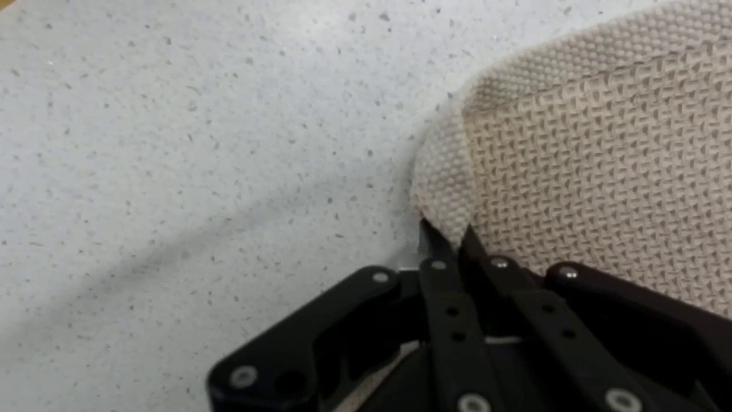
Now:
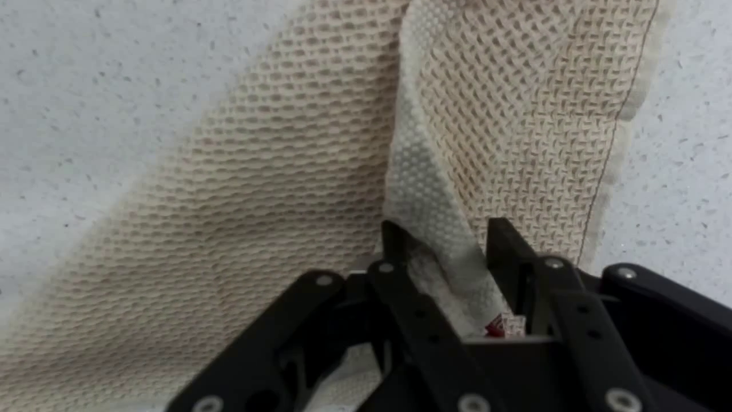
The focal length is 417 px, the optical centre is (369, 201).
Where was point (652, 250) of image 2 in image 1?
out of view
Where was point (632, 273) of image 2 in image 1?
on the gripper
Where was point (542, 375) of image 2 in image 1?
on the gripper
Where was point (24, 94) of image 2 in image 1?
out of view
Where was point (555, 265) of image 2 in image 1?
on the gripper
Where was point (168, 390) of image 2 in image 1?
out of view
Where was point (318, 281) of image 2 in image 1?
on the gripper
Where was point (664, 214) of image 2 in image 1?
out of view
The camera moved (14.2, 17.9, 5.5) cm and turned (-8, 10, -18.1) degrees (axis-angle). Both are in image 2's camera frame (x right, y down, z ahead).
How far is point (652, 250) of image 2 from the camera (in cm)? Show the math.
Match in image 1: out of view, so can't triangulate
Estimated depth ≈ 19.0 cm
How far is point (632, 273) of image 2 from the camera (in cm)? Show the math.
Match in image 1: it moves with the camera, so can't triangulate
Estimated depth ≈ 12.1 cm
